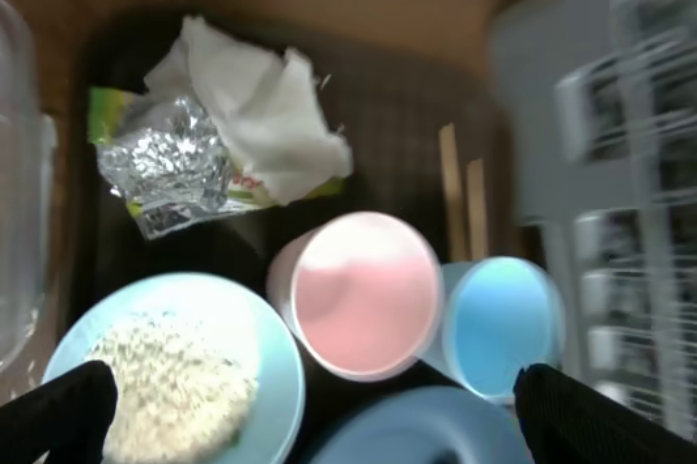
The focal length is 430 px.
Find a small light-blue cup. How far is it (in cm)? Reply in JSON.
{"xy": [501, 328], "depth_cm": 25.7}
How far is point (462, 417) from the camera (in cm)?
28.5
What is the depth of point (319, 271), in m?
0.270
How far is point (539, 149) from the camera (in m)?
0.313
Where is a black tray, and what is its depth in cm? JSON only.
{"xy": [392, 96], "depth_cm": 30.2}
